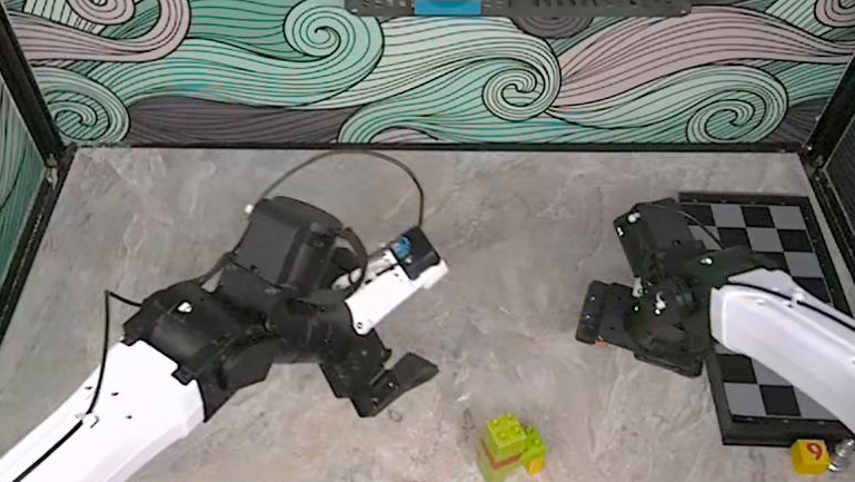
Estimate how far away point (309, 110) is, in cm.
122.0
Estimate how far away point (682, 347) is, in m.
0.836
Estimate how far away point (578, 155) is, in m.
1.238
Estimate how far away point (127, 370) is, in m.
0.503
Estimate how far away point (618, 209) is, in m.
1.167
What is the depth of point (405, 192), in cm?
118.4
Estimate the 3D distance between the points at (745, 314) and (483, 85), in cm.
65.3
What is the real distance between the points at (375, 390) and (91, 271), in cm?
58.4
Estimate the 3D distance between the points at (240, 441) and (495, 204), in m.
0.487
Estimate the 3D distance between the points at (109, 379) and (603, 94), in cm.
90.3
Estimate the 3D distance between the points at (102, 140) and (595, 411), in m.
0.840
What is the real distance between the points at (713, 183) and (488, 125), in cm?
34.4
